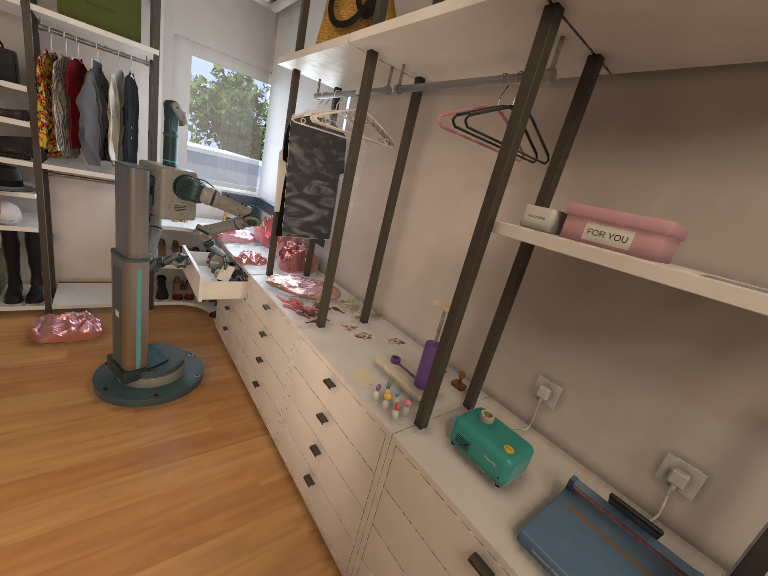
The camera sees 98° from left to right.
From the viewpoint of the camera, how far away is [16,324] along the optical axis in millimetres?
2137

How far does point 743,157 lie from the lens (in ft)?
2.548

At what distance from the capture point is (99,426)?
5.183 ft

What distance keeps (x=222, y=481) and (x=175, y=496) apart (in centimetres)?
17.6

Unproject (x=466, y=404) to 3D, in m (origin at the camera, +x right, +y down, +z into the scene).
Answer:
(0.296, 0.418, 1.191)

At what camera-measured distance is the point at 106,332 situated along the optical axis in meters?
2.275

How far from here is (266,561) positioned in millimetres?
1215

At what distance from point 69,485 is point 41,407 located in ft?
1.816

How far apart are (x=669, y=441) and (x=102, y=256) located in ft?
11.970

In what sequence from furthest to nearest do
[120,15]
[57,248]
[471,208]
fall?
1. [57,248]
2. [120,15]
3. [471,208]

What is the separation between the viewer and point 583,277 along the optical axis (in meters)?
1.042

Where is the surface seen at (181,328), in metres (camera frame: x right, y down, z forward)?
(-1.548, 0.310, 2.536)

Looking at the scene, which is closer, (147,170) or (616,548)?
(616,548)

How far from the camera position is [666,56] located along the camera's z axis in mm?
797

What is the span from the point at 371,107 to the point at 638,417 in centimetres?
184.6

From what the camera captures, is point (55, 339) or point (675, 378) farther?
point (55, 339)

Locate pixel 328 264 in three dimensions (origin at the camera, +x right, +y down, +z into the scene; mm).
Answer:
(-241, -102, 1444)

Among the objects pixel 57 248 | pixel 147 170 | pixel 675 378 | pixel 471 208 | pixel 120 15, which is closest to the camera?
pixel 675 378

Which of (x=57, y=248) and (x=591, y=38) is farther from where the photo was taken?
(x=57, y=248)

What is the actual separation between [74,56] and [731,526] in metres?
3.587

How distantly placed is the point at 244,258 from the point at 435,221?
126.3 centimetres

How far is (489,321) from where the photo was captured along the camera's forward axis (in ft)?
4.275

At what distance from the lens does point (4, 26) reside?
6.654 feet
